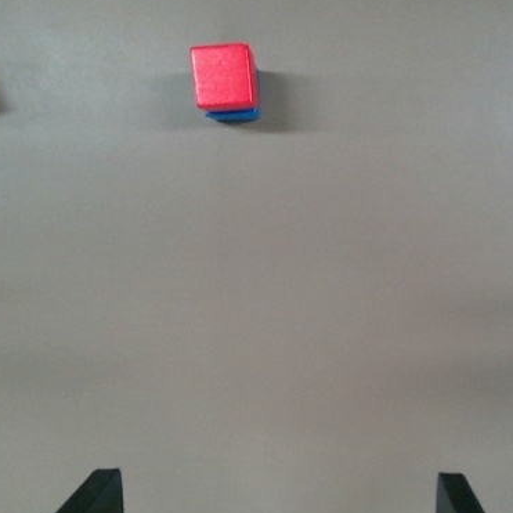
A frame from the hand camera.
The red block at (226, 75) is approximately 53 millimetres in width.
The estimated depth of the red block at (226, 75) from the camera is 452 millimetres.
